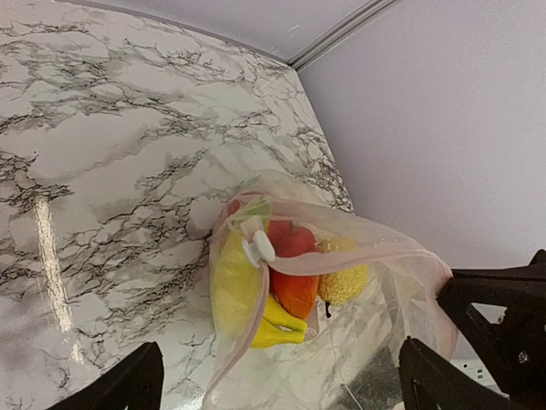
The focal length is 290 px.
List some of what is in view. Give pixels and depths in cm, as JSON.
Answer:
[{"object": "bag", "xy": [375, 342], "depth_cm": 53.2}]

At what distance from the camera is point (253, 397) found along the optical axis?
0.302 m

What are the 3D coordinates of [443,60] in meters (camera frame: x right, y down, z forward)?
(0.364, -0.332, 0.505)

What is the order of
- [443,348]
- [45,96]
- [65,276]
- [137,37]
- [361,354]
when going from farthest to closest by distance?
[361,354] > [137,37] > [45,96] > [65,276] > [443,348]

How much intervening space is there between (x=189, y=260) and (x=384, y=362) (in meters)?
0.472

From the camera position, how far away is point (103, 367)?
0.673 feet

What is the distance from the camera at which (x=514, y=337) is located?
11.2cm

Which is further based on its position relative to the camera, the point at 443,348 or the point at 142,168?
the point at 142,168

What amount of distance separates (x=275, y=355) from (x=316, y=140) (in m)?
0.462

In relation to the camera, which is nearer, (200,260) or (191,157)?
(200,260)

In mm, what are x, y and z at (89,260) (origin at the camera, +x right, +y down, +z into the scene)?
(-182, 47, 234)

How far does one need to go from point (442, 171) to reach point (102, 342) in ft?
2.118

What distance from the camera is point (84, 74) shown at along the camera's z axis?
28.3cm

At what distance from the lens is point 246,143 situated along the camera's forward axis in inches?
18.15

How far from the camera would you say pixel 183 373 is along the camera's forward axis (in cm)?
25.9

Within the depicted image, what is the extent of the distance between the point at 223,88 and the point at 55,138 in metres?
0.301

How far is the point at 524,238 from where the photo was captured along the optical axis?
1.431 ft

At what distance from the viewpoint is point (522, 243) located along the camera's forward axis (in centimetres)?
43.9
